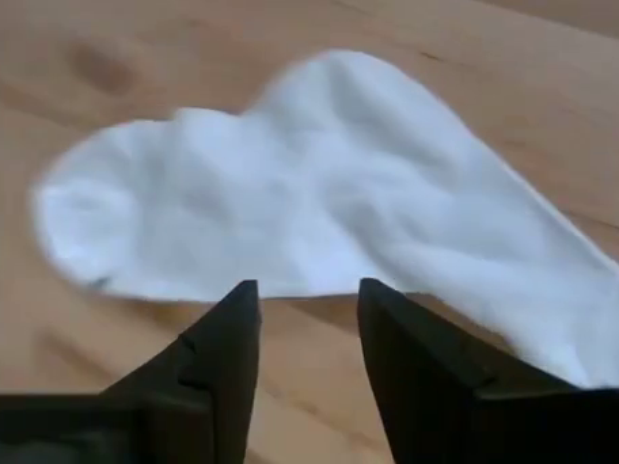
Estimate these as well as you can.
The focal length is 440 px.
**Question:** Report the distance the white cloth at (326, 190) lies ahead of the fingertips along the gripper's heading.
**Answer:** 2.5 in

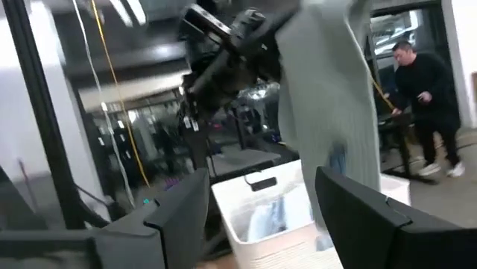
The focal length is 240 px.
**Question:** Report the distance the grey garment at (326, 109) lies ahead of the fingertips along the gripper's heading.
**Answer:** 5.1 in

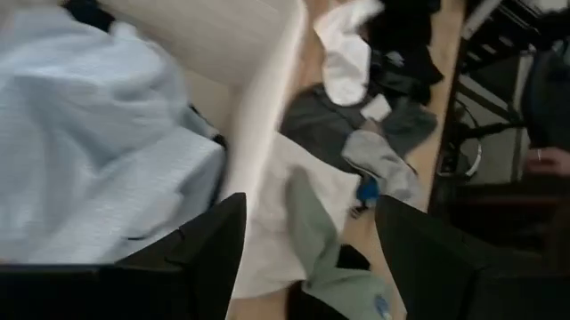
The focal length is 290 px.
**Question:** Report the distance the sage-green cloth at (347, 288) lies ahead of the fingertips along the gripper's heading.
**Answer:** 10.4 in

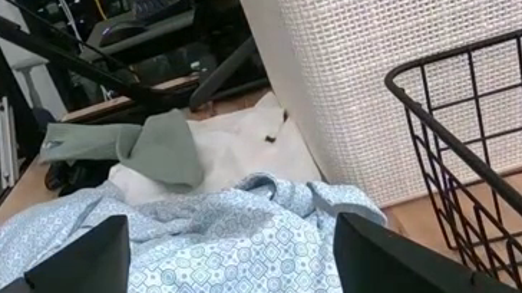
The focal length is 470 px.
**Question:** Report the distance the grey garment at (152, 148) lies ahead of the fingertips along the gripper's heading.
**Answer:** 15.4 in

